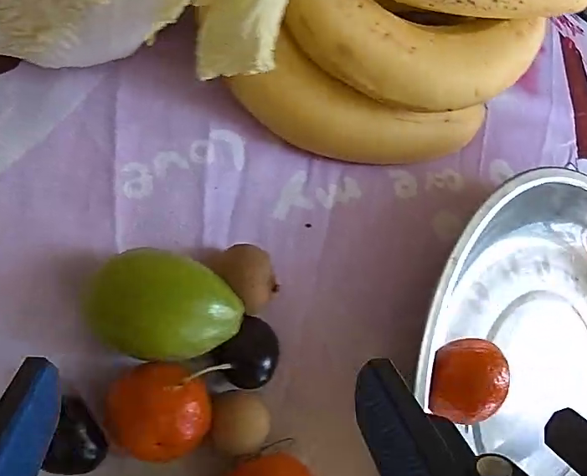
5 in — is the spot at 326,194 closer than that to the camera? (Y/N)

N.

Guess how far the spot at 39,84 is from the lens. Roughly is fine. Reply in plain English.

Its depth is about 8 in.

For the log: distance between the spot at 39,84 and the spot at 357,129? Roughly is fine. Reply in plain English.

Roughly 6 in in a straight line.

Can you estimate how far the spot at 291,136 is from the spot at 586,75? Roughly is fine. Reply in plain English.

Approximately 12 in.

